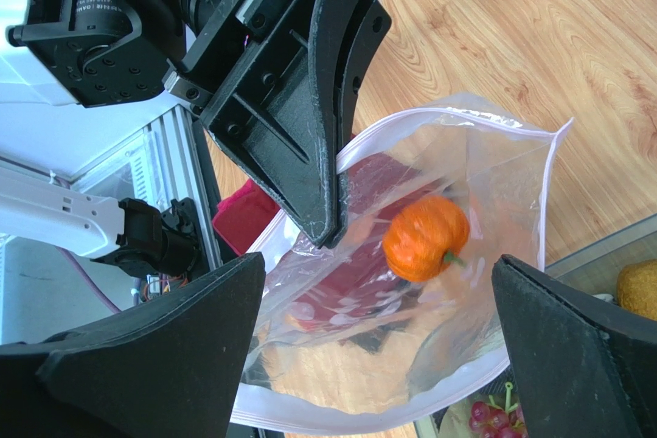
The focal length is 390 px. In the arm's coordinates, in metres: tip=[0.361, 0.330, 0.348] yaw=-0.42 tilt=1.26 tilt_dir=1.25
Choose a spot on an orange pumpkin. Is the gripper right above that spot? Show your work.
Orange pumpkin: pixel (426, 236)
Spot straight below the gripper: (467, 331)
Error right in the picture ≈ 0.015 m, after correcting for the viewing angle (in raw pixels, the point is left of the landing spot)
Error up in the picture ≈ 0.018 m
Picture right, in the arm's axes = (cos(yaw), sin(yaw)) = (cos(-0.42), sin(-0.42)) = (0.913, -0.408)
Picture up, in the arm's axes = (-sin(yaw), cos(yaw)) = (0.408, 0.913)
Move = error right × picture right + error up × picture up = 0.015 × (0.913, -0.408) + 0.018 × (0.408, 0.913) = (0.021, 0.010) m
Goal = tip + move = (0.361, 0.330) + (0.021, 0.010) = (0.382, 0.340) m
Length of the move = √(0.021² + 0.010²) = 0.023 m
Lined up (within 0.02 m)? 0.023 ≥ 0.02, so no
